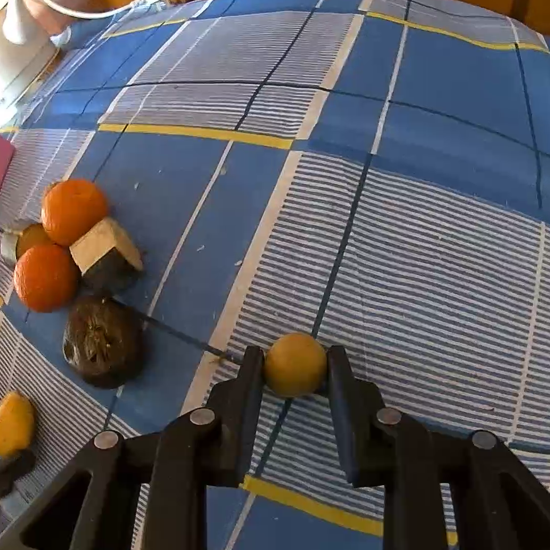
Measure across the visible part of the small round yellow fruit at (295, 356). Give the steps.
Physical size ≈ 2.4 cm
Edges: (295, 332), (295, 397)
Size in pixels = 397 − 332 = 65 px
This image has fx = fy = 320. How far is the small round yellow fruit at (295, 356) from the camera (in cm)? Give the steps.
Distance from the camera = focal length × physical size / size in pixels = 320 × 2.4 / 65 = 11.8 cm
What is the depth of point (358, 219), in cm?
14.0
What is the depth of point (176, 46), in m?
0.222
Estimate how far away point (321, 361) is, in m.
0.111
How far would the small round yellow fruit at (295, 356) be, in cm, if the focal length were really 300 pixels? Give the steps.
Distance from the camera = focal length × physical size / size in pixels = 300 × 2.4 / 65 = 11.1 cm
